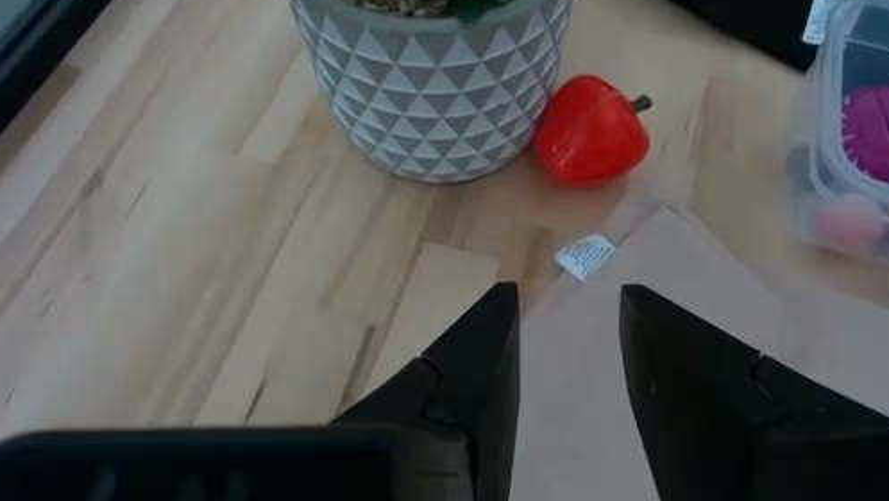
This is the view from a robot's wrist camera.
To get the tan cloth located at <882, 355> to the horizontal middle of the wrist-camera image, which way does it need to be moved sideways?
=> Left.
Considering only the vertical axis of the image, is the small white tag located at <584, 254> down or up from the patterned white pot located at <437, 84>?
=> Down.
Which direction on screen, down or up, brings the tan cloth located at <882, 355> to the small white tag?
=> Up.
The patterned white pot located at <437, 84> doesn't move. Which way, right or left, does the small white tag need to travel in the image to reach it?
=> Left.
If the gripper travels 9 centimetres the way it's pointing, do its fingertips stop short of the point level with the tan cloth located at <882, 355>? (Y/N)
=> Y.
